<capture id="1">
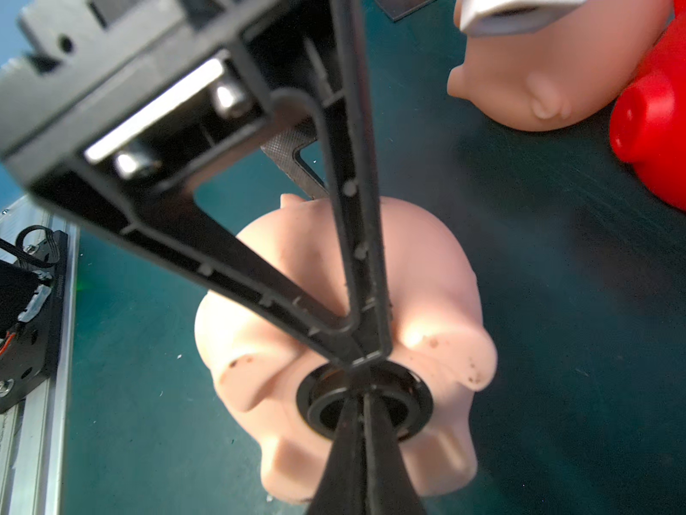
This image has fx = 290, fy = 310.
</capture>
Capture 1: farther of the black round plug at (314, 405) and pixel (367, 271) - The black round plug at (314, 405).
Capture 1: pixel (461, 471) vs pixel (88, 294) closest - Pixel (461, 471).
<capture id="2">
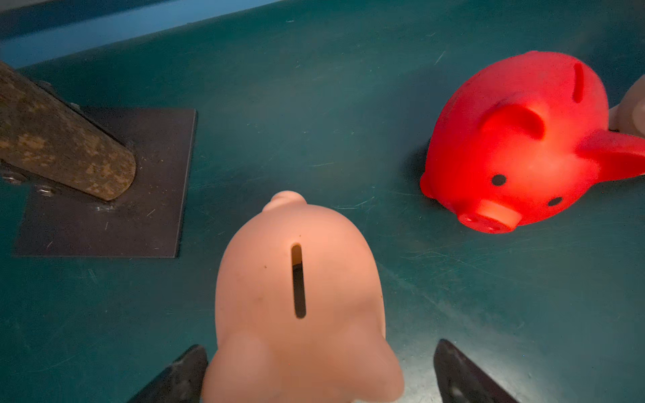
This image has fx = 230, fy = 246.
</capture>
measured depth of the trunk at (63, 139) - 14.8 centimetres.
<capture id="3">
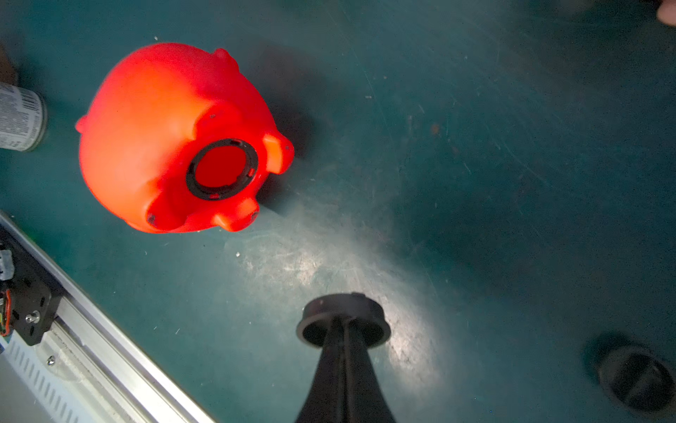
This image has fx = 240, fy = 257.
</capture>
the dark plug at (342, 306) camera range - 9.3 centimetres.
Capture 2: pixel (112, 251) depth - 19.8 centimetres.
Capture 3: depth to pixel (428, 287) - 17.1 centimetres.
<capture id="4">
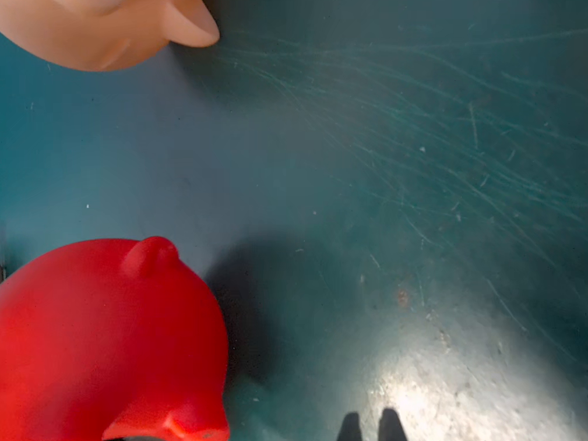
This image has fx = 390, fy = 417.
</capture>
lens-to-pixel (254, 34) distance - 20.7 centimetres.
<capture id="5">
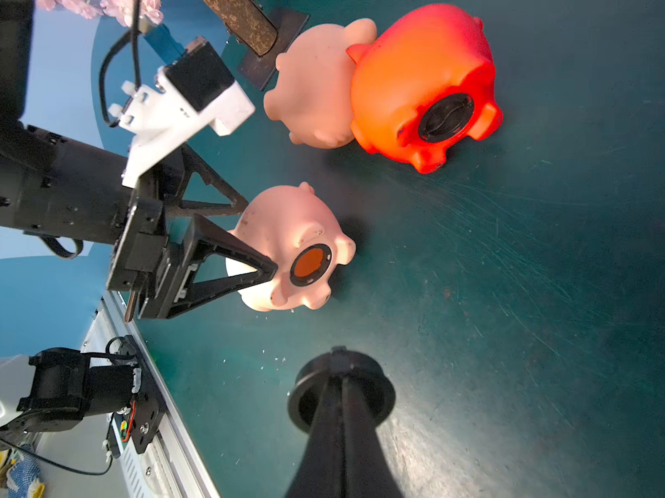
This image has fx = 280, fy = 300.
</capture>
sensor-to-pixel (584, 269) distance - 18.9 centimetres.
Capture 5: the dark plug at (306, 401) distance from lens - 10.1 centimetres.
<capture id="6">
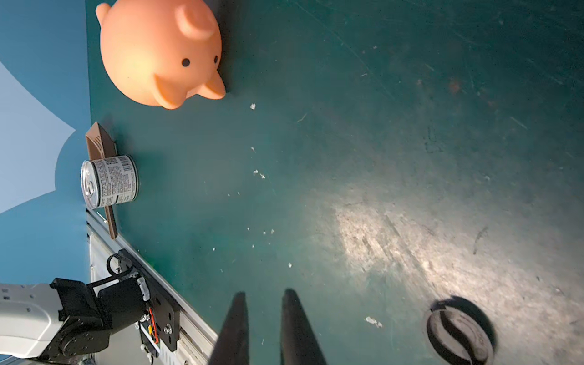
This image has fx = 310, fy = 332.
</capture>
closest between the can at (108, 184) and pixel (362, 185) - Pixel (362, 185).
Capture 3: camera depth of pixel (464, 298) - 16.5 centimetres.
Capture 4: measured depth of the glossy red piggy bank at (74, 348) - 16.3 centimetres.
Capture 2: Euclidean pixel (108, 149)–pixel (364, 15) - 29.6 centimetres.
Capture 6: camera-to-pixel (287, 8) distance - 24.2 centimetres.
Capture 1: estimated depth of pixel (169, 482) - 18.6 centimetres.
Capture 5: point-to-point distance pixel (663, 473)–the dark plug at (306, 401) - 20.0 centimetres.
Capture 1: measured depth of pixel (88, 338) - 27.5 centimetres.
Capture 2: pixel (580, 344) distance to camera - 19.3 centimetres.
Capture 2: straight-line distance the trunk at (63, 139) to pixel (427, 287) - 28.9 centimetres.
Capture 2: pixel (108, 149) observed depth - 18.3 centimetres.
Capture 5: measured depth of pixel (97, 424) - 51.7 centimetres.
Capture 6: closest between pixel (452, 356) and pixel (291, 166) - Pixel (452, 356).
